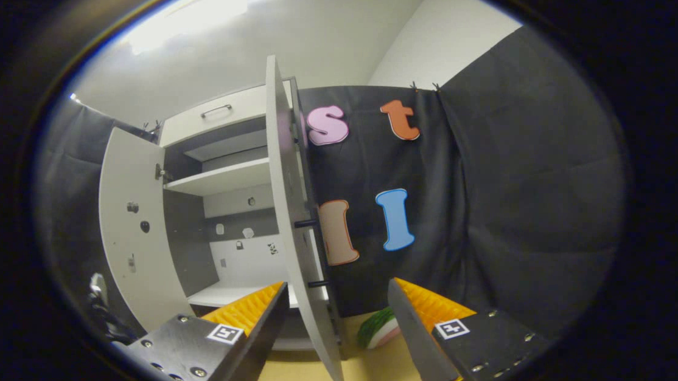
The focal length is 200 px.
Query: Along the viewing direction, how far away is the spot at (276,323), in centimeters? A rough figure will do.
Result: 9
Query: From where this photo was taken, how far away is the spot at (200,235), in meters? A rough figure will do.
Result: 0.65
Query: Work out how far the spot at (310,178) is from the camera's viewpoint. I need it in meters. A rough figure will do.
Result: 0.49
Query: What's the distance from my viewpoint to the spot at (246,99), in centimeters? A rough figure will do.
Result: 53
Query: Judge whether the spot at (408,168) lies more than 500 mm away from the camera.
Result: yes
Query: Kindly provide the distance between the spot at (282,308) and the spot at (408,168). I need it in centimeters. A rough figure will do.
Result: 90
